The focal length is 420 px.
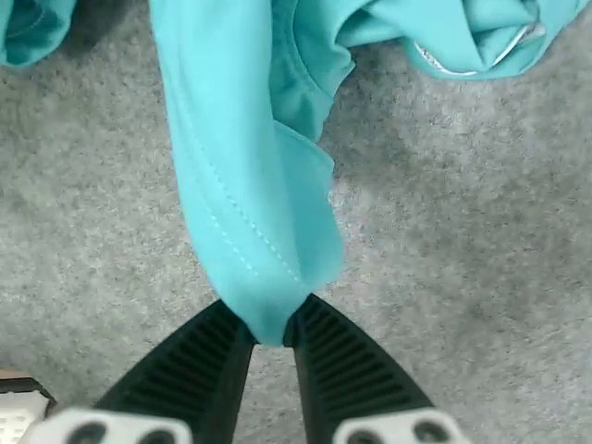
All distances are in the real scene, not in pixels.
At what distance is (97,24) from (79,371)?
0.620ft

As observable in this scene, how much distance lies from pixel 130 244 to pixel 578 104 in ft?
0.728

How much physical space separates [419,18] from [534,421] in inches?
9.94

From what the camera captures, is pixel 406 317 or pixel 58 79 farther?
pixel 406 317

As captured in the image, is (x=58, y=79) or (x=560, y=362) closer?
(x=58, y=79)

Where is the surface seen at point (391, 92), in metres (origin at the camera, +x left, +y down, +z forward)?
(-0.038, -0.057, 0.185)

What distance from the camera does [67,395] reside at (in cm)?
25.1

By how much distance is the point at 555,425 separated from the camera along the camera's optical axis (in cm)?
26.5

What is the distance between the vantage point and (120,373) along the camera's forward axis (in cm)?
24.5

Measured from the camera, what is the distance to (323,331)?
106mm

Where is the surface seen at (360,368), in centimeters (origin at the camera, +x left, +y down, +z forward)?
(-1.2, 3.3, 9.3)

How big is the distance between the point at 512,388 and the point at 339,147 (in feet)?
0.600

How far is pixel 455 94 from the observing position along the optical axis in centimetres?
18.5

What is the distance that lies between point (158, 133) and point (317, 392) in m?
0.145

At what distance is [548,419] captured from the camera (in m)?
0.263

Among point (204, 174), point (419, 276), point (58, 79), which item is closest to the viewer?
point (204, 174)

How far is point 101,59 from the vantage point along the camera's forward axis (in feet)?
0.584

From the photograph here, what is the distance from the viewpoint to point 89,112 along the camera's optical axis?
187 mm

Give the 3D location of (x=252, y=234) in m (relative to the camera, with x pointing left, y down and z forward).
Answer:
(0.013, 0.003, 0.103)

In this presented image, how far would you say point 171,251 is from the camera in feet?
0.701

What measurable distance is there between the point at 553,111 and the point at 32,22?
21.5cm

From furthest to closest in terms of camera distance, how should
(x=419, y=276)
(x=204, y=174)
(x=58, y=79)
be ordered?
(x=419, y=276), (x=58, y=79), (x=204, y=174)

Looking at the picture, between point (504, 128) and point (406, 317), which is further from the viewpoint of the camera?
point (406, 317)
